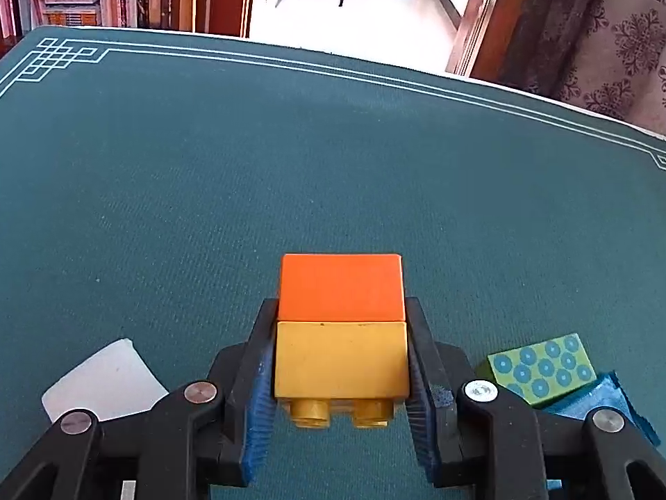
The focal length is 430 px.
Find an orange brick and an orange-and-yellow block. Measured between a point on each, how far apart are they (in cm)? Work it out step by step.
Orange brick: pixel (320, 286), depth ≈ 10.7 cm
Orange-and-yellow block: pixel (339, 320), depth ≈ 10.1 cm
Difference in the image plane ≈ 0.9 cm
Depth difference = 10.7 - 10.1 = 0.6 cm
Distance = √(difference in the image plane² + depth difference²) = √(0.9² + 0.6²) = 1.1 cm
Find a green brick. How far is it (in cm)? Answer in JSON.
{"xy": [544, 371], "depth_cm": 17.5}
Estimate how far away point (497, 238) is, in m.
0.25
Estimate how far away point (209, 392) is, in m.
0.08
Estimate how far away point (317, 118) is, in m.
0.30
